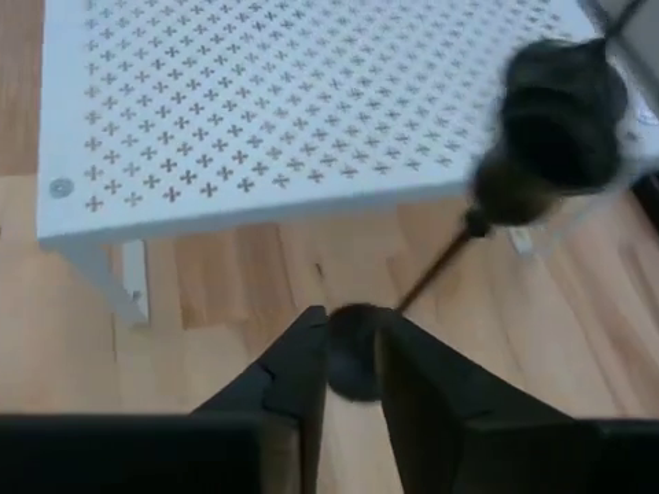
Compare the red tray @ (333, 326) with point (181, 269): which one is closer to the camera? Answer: This photo doesn't show any red tray.
Which of point (205, 443) and point (415, 199) is the camera farther from? Answer: Point (415, 199)
What's the z-distance of point (574, 338) from the camera? In inches, please. Answer: 13.4 in
Find the black candle stick holder and give the pixel. Answer: (537, 126)
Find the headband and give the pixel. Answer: No headband in view, so I can't say.
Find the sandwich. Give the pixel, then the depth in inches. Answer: There isn't a sandwich in this view.
